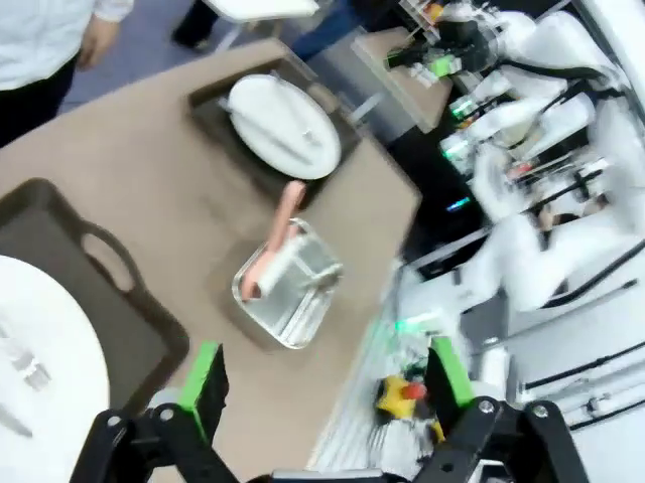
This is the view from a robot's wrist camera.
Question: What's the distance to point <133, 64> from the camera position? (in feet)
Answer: Around 5.1 ft.

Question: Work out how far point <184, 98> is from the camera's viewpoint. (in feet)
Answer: Maybe 1.9 ft.

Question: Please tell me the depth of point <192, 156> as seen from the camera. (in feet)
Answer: Approximately 1.8 ft.

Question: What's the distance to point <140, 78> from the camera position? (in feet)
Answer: I'd estimate 5.1 ft.

